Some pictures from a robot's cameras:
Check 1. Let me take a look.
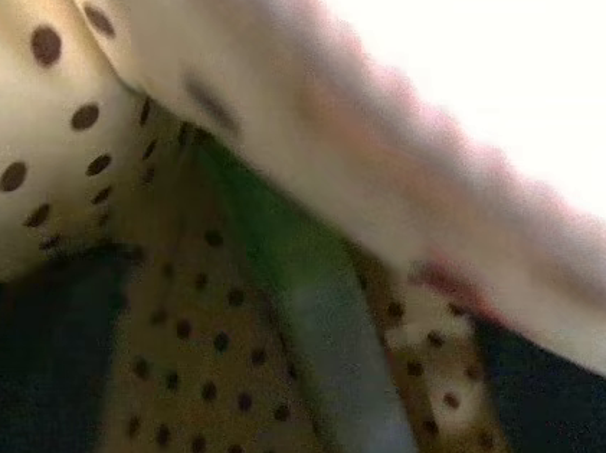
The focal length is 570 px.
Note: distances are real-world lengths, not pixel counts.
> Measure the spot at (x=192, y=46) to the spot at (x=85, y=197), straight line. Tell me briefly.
That's roughly 3.4cm.
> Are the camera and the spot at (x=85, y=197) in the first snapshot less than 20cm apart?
yes
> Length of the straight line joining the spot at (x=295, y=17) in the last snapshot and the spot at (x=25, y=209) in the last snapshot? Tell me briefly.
It comes to 4.3cm.
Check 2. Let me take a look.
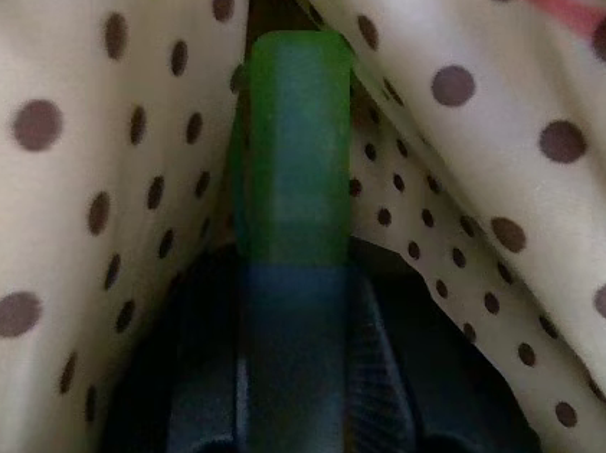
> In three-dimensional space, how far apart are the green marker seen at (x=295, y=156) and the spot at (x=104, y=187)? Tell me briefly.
roughly 3.1cm
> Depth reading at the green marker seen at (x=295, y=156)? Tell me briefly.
Close to 8.2cm.
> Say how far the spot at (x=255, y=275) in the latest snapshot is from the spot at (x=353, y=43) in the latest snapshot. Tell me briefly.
About 3.5cm, straight-line.
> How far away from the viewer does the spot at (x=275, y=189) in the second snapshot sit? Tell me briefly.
It's about 8.2cm away.
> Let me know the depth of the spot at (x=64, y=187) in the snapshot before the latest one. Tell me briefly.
Roughly 7.5cm from the viewpoint.
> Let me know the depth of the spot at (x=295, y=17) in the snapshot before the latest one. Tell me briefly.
Approximately 5.4cm.
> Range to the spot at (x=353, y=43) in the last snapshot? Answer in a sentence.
The spot at (x=353, y=43) in the last snapshot sits about 7.7cm away.
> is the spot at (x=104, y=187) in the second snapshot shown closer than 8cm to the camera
yes
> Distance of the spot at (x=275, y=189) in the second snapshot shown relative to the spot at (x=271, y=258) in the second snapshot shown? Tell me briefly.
It comes to 1.0cm.
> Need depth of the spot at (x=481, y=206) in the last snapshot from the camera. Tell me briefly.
7.7cm or so.
